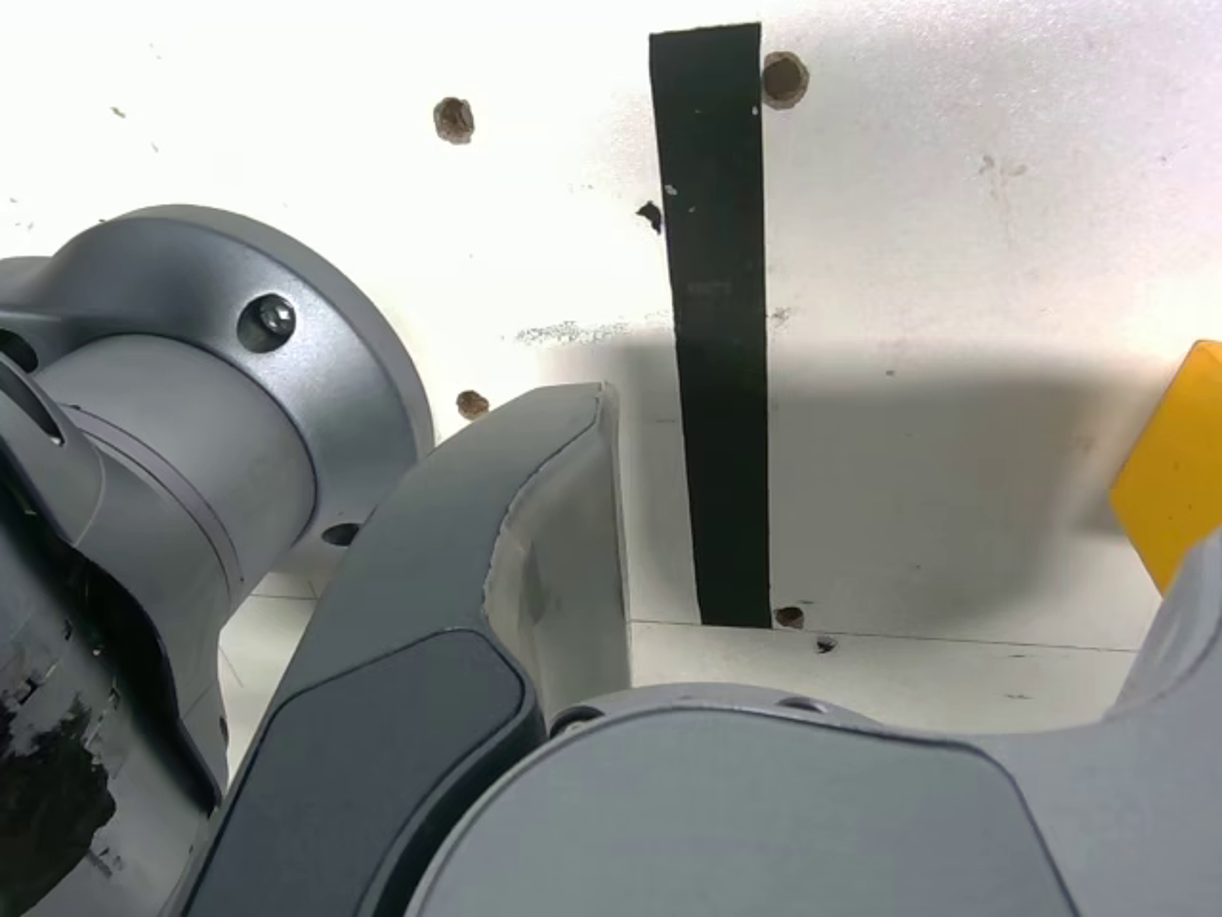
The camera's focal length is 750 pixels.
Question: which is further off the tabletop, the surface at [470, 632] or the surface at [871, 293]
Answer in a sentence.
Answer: It's the surface at [470, 632].

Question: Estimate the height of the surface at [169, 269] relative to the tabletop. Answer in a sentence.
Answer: Its height is 0.017m.

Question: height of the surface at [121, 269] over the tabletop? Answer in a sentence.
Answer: It's 0.019m up.

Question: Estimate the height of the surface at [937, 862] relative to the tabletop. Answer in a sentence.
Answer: Its height is 0.125m.

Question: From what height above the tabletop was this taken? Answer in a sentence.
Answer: It's 0.153m up.

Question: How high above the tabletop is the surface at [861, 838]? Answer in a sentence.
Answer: It's 0.124m up.

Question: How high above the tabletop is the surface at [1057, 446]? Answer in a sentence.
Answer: It's 0.000m up.

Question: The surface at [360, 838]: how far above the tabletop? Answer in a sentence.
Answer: It's 0.127m up.

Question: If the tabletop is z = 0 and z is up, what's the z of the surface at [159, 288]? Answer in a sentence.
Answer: Its height is 0.019m.

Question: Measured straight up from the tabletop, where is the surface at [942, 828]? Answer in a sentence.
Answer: It's 0.122m up.

